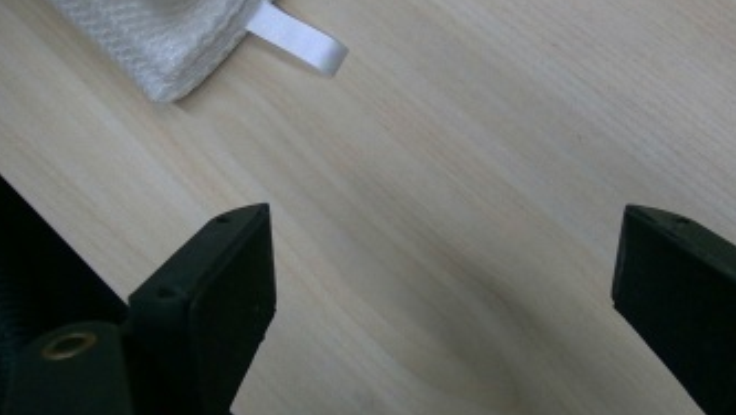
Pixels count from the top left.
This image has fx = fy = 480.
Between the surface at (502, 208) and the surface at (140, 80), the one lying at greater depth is the surface at (140, 80).
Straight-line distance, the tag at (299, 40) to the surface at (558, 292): 11 cm.
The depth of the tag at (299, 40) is 15 cm.
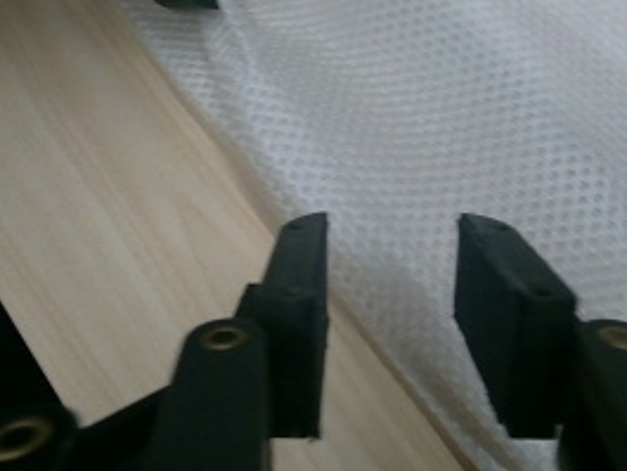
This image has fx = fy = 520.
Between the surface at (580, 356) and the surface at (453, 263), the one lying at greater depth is the surface at (453, 263).
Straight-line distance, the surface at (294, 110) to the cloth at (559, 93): 9 cm.
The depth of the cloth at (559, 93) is 16 cm.
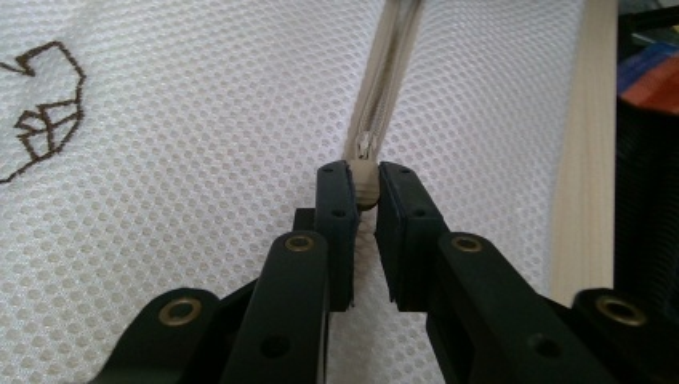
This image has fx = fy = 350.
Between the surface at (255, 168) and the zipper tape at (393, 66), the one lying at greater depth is the zipper tape at (393, 66).
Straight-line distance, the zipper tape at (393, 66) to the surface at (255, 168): 7 cm.
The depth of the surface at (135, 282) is 11 cm.
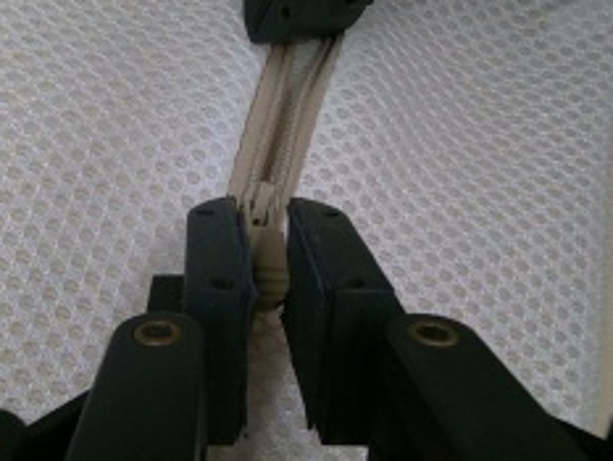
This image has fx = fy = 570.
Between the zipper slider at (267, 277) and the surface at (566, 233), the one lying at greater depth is the surface at (566, 233).
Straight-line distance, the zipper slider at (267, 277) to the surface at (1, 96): 7 cm.
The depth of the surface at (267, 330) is 11 cm.
